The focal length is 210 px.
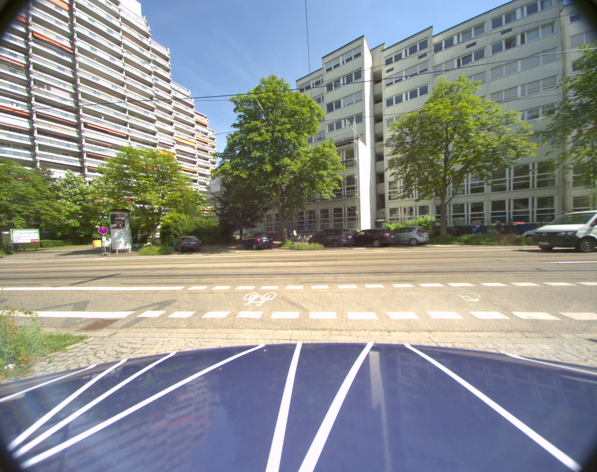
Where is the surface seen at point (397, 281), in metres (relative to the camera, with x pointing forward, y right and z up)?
(6.49, 3.03, -1.33)

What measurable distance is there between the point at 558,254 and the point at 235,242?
83.3 feet

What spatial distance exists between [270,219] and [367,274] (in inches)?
968

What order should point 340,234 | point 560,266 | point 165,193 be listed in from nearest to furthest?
point 560,266
point 340,234
point 165,193

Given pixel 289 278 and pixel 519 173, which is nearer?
pixel 289 278

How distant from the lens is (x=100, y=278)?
8661 millimetres

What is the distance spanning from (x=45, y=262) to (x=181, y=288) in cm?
1758

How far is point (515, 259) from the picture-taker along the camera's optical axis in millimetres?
9388

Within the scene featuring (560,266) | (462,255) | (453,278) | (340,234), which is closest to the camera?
(453,278)

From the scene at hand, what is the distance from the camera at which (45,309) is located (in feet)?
17.3

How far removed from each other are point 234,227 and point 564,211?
3812 centimetres

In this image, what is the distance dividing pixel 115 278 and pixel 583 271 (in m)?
16.7

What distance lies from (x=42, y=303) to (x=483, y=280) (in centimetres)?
1249

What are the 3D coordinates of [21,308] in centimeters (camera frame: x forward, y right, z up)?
(541, -717, -181)

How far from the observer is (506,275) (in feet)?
22.1

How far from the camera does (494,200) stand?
24.5 metres

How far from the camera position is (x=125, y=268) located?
35.6 feet

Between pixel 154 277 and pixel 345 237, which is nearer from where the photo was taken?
pixel 154 277

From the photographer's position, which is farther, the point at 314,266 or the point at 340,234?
the point at 340,234

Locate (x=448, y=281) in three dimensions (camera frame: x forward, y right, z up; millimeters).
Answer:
(6308, 4484, -1281)

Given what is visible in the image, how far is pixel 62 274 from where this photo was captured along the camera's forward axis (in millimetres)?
9965

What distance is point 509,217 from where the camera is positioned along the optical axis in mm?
24031

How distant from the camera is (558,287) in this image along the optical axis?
5295mm
